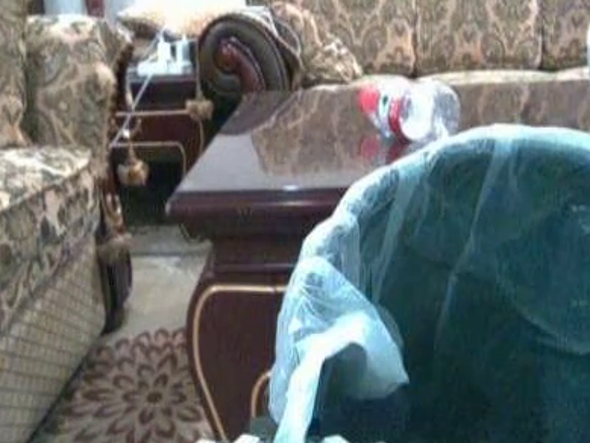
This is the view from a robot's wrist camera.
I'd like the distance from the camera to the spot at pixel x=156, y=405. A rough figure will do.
114cm

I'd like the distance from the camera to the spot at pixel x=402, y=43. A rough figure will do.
227cm

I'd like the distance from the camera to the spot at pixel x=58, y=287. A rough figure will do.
107cm

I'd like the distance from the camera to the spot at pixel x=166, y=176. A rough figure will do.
199cm

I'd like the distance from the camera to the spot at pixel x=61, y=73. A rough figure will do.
124cm

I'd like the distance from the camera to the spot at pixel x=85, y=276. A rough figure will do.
120cm

